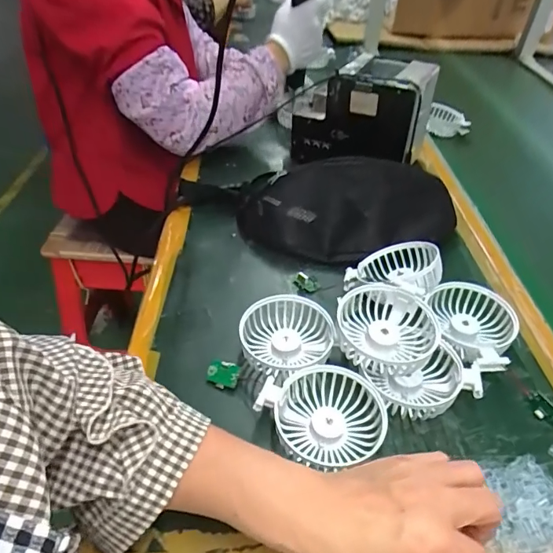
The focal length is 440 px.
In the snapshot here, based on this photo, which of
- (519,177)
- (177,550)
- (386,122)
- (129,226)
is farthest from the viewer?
(519,177)

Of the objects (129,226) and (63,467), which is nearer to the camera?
(63,467)

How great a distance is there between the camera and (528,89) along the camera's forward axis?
1.146 m

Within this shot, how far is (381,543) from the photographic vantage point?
0.252 metres

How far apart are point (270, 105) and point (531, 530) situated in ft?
2.311

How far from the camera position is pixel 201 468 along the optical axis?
0.937 feet

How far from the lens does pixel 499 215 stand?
1.175 meters

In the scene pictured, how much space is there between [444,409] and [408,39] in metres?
1.092

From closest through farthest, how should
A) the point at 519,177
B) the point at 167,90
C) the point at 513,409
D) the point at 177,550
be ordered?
1. the point at 177,550
2. the point at 513,409
3. the point at 167,90
4. the point at 519,177

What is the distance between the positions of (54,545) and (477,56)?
4.615ft

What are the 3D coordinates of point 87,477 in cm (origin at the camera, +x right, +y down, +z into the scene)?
(-11.5, 12.2, 27.0)

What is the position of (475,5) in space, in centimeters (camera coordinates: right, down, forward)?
(53.4, -72.8, 118.9)

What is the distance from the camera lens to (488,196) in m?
1.160

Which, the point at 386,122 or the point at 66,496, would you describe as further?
the point at 386,122

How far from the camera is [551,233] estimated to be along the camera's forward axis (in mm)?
1136

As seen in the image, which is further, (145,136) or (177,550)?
(145,136)

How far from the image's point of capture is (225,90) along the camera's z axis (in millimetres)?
715

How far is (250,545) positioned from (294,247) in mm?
323

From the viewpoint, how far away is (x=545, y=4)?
3.678 ft

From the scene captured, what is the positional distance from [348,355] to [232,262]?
21.9 centimetres

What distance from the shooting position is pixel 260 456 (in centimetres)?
30.1

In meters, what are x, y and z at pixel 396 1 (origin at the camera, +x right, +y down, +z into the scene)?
(0.365, -0.840, 1.352)

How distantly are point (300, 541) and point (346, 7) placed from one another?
1535 mm
